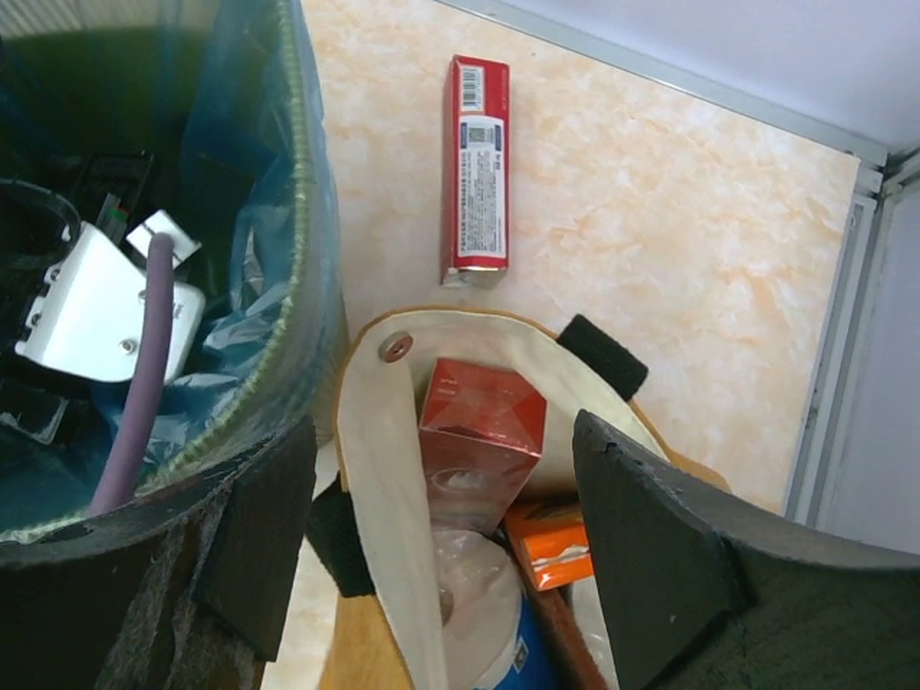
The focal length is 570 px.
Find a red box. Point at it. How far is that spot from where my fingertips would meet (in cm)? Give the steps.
Where the fingertips would meet: at (445, 426), depth ≈ 14.9 cm
Red box: at (477, 118), depth ≈ 44.4 cm
Ahead = object depth - fingertip depth = 44.4 - 14.9 = 29.5 cm
Right of the fingertips ≈ 1.8 cm
Down from the fingertips ≈ -20.3 cm
Total distance = √(ahead² + right² + down²) = √(29.5² + 1.8² + (-20.3)²) = 35.9 cm
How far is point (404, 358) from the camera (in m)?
0.236
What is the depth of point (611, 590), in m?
0.114
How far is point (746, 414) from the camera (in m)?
0.459
